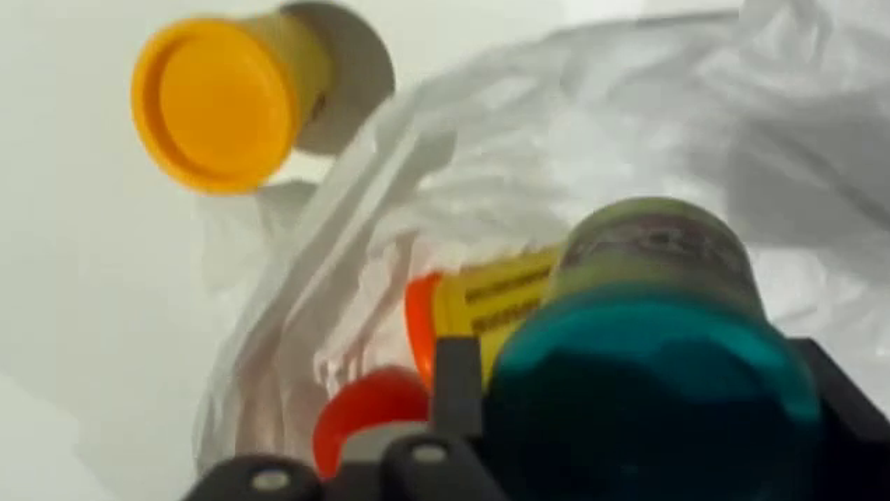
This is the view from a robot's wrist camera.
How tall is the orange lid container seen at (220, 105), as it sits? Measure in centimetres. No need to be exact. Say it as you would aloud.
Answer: Five centimetres
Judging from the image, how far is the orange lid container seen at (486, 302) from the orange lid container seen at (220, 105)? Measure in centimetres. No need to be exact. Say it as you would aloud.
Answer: Ten centimetres
